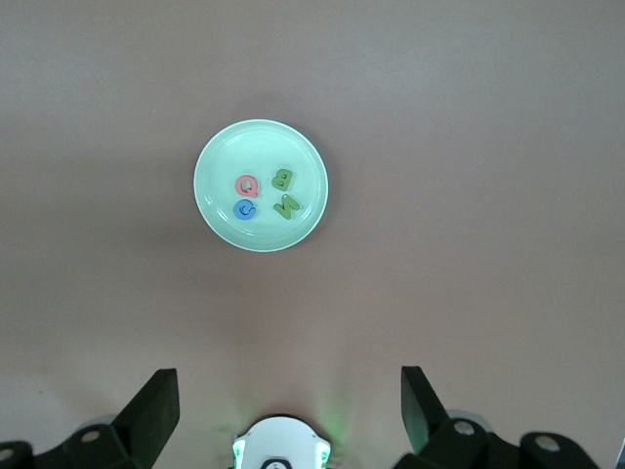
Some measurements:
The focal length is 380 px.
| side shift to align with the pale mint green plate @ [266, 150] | 58mm to the left |
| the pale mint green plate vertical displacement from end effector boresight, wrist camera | 139mm up |
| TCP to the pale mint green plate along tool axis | 420mm |
